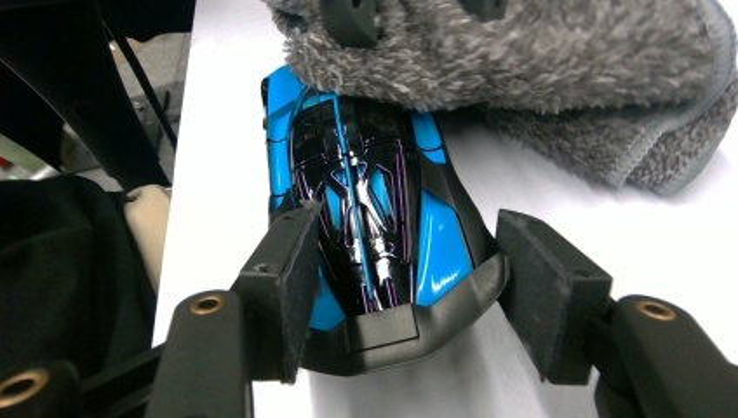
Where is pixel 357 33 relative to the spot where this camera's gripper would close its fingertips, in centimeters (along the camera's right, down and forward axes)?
(-1.2, -6.2, 0.7)

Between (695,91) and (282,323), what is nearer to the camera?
(282,323)

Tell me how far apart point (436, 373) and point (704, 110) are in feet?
0.382

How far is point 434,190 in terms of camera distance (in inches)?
3.72

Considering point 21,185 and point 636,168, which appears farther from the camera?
point 21,185

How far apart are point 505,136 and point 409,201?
0.274 ft

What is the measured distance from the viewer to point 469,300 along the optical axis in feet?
0.259

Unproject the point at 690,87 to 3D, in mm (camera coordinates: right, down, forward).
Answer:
(96, -36, 112)

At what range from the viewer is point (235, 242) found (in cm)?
14.8

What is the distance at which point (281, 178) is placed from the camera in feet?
0.360

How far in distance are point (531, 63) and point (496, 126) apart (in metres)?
0.045

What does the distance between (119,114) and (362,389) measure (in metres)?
0.399

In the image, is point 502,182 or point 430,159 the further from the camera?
point 502,182

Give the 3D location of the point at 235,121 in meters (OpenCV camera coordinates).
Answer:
(-0.065, -0.043, 0.186)

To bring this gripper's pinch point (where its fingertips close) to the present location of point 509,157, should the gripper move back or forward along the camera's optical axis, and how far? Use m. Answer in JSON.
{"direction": "forward", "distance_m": 0.038}

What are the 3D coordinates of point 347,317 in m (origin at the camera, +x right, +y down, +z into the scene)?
(-0.005, 0.024, 0.082)

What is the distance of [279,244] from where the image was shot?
0.074 metres

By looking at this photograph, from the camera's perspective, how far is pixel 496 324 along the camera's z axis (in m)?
0.118

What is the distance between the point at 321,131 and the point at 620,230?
105mm

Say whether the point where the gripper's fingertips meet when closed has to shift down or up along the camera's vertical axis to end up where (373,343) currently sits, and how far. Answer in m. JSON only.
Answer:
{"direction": "down", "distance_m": 0.021}

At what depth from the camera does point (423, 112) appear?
0.113m

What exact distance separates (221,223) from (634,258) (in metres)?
0.150

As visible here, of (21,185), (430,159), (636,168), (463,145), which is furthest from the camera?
(21,185)

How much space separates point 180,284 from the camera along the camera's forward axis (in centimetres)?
14.2

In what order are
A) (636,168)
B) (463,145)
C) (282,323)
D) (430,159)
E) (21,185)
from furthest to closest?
(21,185) → (463,145) → (636,168) → (430,159) → (282,323)

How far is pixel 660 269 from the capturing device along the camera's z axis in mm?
119

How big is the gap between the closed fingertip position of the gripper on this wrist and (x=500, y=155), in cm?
6.5
